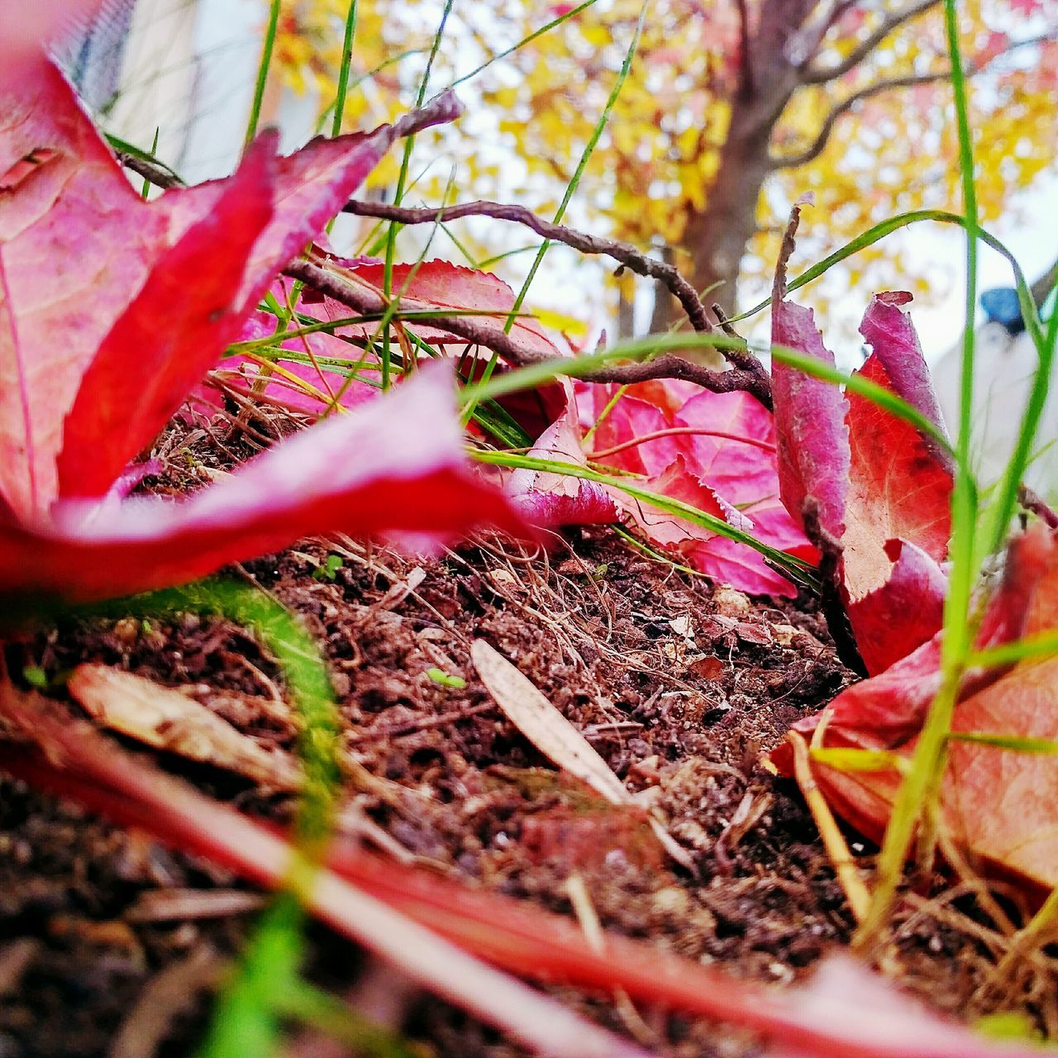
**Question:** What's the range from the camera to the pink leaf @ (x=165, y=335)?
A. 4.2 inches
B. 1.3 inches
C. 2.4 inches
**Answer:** A

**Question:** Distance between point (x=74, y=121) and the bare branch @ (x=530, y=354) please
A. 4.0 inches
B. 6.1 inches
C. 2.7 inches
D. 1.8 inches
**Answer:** C

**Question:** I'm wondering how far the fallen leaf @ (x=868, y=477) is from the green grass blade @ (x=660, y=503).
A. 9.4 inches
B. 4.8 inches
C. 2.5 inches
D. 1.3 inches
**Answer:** D

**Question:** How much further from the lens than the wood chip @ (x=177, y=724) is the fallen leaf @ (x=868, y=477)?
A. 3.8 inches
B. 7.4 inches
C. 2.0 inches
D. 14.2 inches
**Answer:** C

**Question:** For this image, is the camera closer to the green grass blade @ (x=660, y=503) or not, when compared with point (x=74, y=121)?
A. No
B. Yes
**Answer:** A

